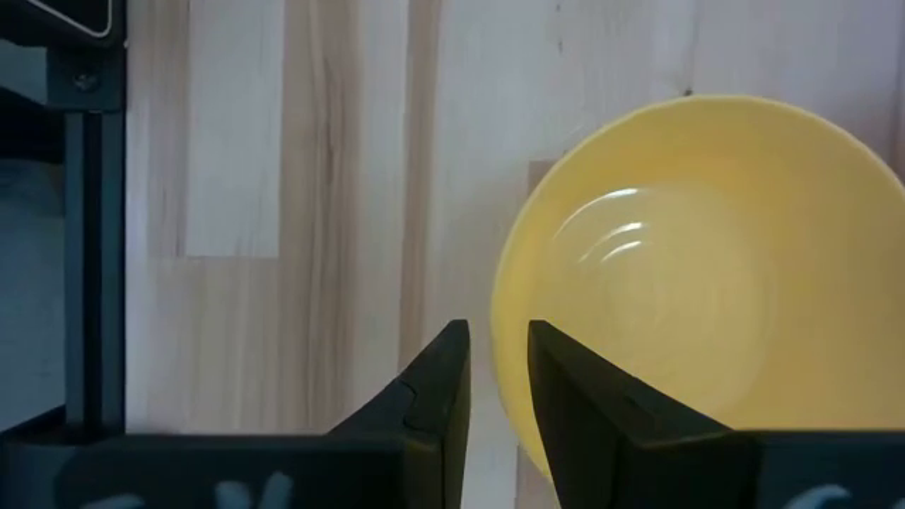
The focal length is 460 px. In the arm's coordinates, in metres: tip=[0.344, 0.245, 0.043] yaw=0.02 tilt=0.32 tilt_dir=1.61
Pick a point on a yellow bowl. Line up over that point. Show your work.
Yellow bowl: pixel (704, 248)
Spot straight below the gripper: (495, 327)
Gap right in the picture ≈ 0.077 m
Gap up in the picture ≈ 0.020 m
Picture right, in the arm's axes = (cos(yaw), sin(yaw)) = (cos(0.02), sin(0.02)) = (1.000, 0.020)
Picture up, in the arm's axes = (-sin(yaw), cos(yaw)) = (-0.020, 1.000)
Move = gap right × picture right + gap up × picture up = 0.077 × (1.000, 0.020) + 0.020 × (-0.020, 1.000) = (0.077, 0.022) m
Target = tip + move = (0.344, 0.245) + (0.077, 0.022) = (0.421, 0.267) m
Distance to move = √(0.077² + 0.022²) = 0.080 m
Lined up to begin with (within 0.02 m)? 0.080 ≥ 0.02, so no
